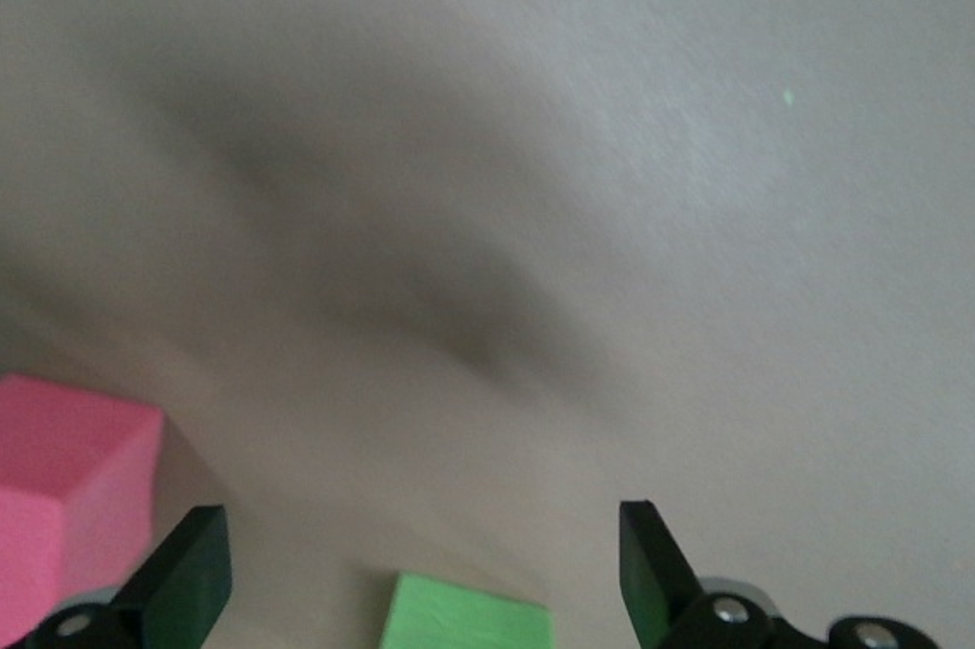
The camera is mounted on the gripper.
Shift needed to aim at the green block @ (448, 630), excluding any forward motion? Answer: 4 mm right and 74 mm down
Relative to the TCP, is the red block @ (36, 471) off to the right? Answer yes or no. Answer: no
How far is it, along the gripper's heading, from the fingertips to the red block @ (36, 471)? Answer: ~34 mm
What is the remaining forward travel for the fingers to reach the green block @ (448, 630)? Answer: ~59 mm
